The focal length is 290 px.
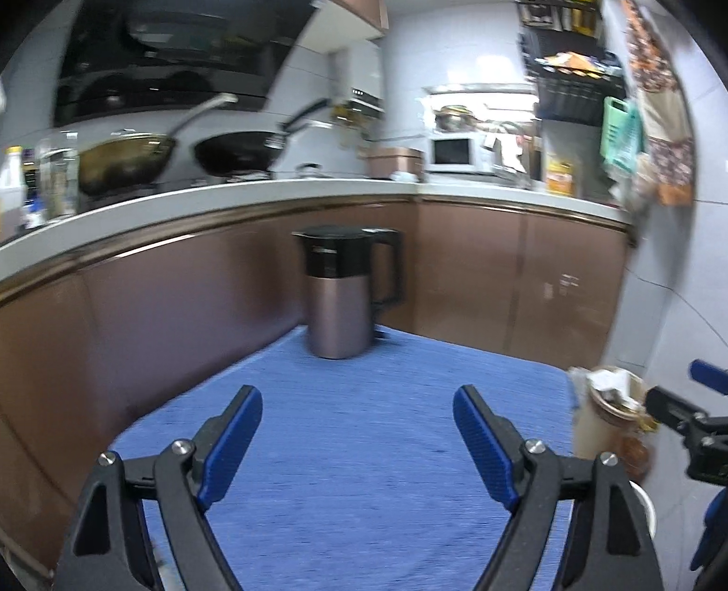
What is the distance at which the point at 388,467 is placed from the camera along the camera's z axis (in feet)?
0.98

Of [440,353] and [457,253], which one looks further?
[457,253]

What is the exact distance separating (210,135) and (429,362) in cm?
108.9

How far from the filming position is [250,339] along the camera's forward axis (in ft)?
1.89

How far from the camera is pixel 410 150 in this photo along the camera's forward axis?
53.44 inches

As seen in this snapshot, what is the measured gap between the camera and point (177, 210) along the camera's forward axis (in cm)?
38.4

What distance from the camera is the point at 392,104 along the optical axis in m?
1.54

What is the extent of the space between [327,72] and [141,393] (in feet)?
5.53

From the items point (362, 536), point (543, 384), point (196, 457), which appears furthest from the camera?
point (543, 384)

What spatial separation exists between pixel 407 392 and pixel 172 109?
1.14 m

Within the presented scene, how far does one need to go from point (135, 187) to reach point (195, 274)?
1.106 ft

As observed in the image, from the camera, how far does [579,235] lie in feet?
2.68

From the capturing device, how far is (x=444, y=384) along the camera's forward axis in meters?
0.45

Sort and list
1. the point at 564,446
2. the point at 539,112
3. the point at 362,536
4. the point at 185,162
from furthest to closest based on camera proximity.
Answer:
the point at 539,112 → the point at 185,162 → the point at 564,446 → the point at 362,536

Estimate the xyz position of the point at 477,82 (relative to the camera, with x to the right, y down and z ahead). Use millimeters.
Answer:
(669, -1264, 1244)

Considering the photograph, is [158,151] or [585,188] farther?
[585,188]

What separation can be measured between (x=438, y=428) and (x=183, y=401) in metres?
0.41

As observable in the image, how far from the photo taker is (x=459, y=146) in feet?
4.62

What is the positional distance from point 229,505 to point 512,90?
6.590ft

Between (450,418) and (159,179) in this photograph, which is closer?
(450,418)

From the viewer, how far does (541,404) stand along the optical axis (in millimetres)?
375

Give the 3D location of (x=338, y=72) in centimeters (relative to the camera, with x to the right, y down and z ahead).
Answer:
(-13.4, -125.0, 123.6)

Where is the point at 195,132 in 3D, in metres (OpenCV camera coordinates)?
(-0.623, -0.621, 0.806)
